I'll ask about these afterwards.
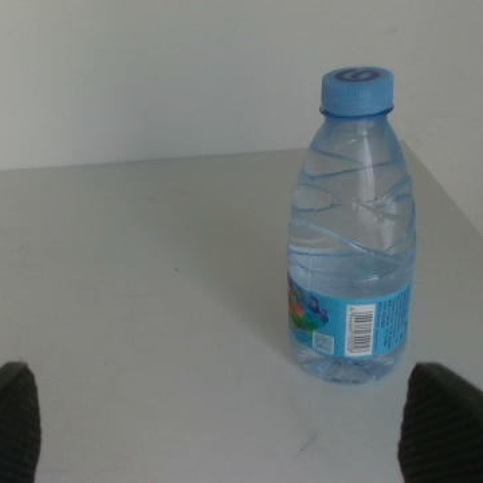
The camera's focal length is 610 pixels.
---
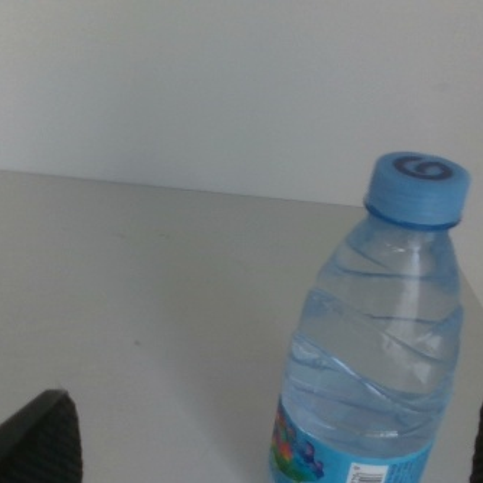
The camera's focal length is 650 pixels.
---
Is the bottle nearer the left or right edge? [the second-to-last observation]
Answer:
Right
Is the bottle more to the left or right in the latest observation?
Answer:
Right
